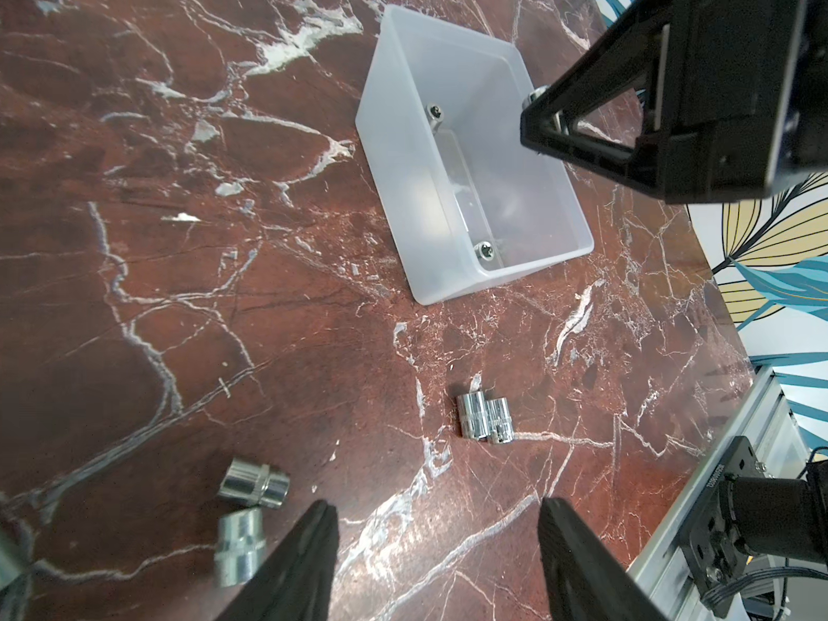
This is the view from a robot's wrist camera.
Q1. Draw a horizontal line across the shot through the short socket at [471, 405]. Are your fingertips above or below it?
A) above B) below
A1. B

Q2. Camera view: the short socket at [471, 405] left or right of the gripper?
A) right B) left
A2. A

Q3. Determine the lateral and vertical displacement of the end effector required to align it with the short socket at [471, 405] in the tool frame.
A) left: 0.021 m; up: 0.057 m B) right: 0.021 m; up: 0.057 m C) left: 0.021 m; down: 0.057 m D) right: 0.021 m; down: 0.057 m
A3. D

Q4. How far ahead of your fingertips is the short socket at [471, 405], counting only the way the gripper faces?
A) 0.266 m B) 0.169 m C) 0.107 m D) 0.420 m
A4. C

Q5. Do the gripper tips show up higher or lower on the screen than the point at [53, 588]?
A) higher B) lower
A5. A

